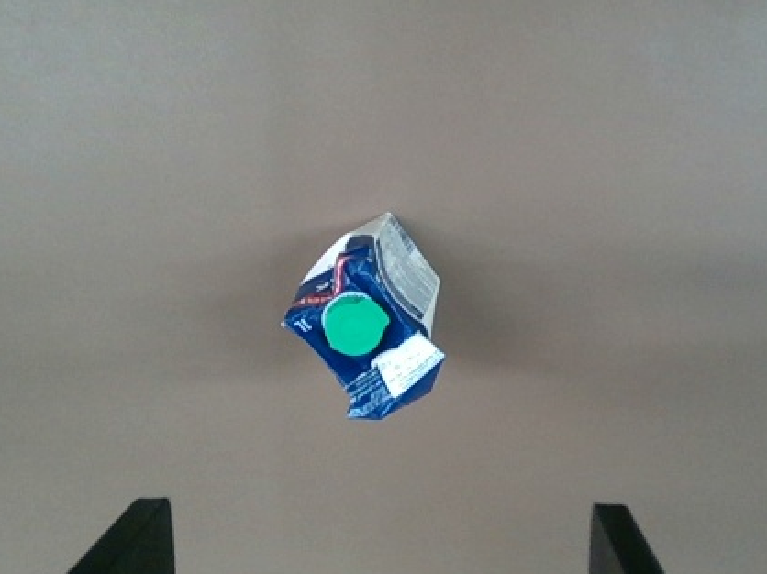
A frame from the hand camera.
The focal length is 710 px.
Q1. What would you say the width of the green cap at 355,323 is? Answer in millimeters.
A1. 33 millimeters

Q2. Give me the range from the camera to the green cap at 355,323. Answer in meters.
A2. 0.377 meters

